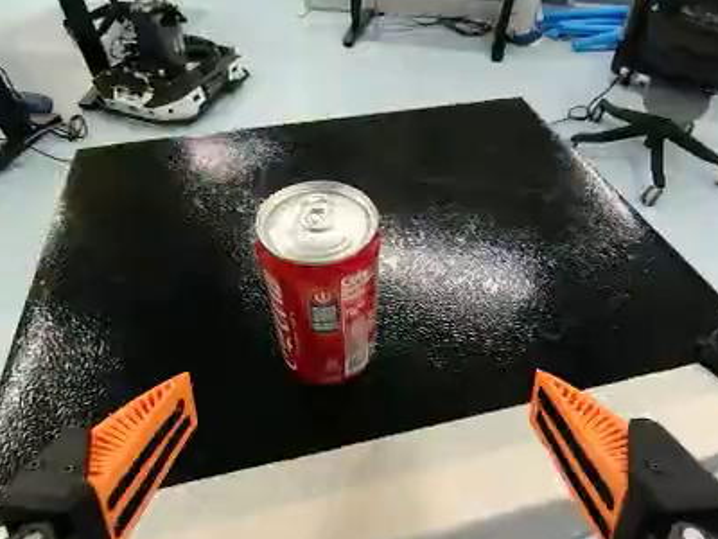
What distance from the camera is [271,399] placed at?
0.806 feet

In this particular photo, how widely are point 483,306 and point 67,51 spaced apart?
322.0 centimetres

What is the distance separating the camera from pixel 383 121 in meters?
0.46

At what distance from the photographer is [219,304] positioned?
29.4 cm

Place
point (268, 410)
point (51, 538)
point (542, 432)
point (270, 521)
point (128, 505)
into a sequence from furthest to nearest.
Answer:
point (268, 410) > point (270, 521) > point (542, 432) > point (128, 505) > point (51, 538)

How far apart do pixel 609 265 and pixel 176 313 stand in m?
0.31

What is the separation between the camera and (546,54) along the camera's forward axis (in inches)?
100.57

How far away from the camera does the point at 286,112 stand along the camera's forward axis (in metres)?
2.09

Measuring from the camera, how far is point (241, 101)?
84.77 inches

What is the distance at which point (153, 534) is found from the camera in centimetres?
19.6

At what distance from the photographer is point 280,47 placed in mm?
2578

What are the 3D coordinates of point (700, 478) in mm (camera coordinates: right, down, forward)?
(96, 59, 117)

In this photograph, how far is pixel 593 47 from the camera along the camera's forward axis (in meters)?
2.59

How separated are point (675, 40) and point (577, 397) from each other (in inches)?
72.64

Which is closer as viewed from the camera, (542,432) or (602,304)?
(542,432)

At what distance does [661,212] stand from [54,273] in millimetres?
1893

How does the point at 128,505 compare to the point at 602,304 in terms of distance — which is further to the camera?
the point at 602,304

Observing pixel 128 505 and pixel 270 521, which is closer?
pixel 128 505

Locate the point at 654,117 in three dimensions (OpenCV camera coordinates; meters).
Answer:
(1.187, -0.609, 1.744)

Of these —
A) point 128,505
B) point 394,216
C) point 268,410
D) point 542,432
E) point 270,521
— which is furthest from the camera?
point 394,216

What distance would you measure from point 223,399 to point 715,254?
1.79 meters

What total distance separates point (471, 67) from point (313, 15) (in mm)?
1194

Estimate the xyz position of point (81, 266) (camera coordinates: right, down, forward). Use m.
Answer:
(-0.203, -0.002, 0.314)
